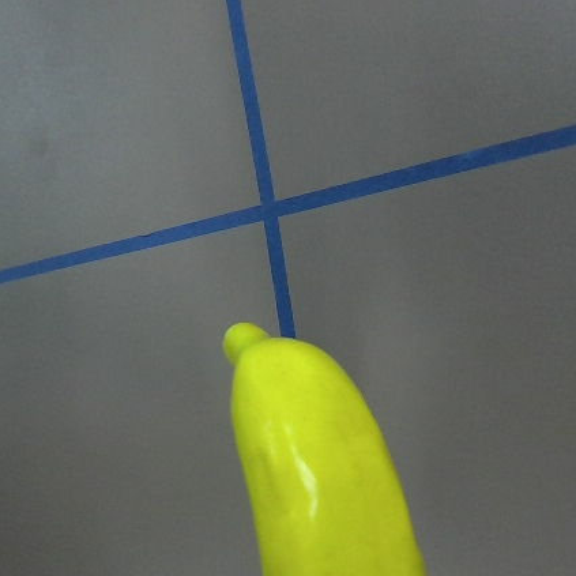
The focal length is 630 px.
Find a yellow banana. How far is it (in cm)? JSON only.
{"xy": [341, 556], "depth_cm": 14.0}
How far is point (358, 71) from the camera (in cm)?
36.8
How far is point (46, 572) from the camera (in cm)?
47.7
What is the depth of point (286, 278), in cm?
39.0
